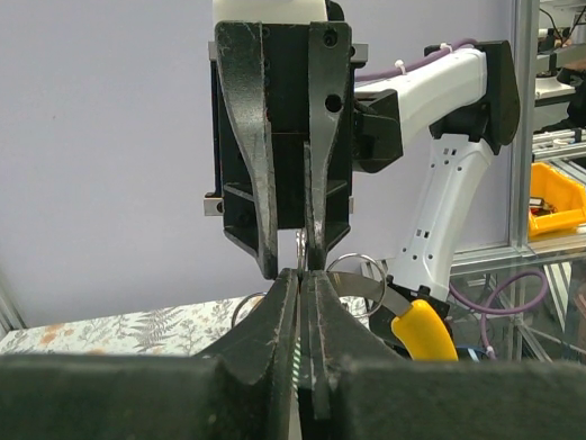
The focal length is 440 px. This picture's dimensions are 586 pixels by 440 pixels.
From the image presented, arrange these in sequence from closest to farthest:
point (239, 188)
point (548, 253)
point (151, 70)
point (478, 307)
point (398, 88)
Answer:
point (239, 188), point (398, 88), point (478, 307), point (151, 70), point (548, 253)

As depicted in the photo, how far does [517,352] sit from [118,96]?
28.82 inches

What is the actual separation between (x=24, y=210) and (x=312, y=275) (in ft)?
2.830

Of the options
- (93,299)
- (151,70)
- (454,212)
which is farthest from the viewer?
(93,299)

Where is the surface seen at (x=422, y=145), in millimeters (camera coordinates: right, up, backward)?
(230, 132, -772)

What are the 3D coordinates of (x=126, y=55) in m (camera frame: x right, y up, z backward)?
(-0.269, 0.265, -0.715)

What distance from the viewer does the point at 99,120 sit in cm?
75.9

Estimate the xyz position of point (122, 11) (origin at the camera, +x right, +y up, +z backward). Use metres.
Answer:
(-0.266, 0.324, -0.689)

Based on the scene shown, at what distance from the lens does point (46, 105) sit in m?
0.749

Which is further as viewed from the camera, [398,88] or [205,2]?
[205,2]

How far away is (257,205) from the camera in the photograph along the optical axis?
170mm

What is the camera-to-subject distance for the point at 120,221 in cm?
83.4

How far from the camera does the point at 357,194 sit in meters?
0.811

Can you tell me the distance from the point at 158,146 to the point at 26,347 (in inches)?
17.71

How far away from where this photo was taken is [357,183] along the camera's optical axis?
80.2 cm

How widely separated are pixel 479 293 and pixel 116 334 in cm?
64.9

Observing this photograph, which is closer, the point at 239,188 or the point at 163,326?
the point at 239,188

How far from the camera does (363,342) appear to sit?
3.27 inches

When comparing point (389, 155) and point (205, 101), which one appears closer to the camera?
point (389, 155)

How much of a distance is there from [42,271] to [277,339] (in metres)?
0.943

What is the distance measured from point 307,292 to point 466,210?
44.0 centimetres

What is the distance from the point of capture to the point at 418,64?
44.8cm

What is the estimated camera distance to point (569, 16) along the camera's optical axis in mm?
830
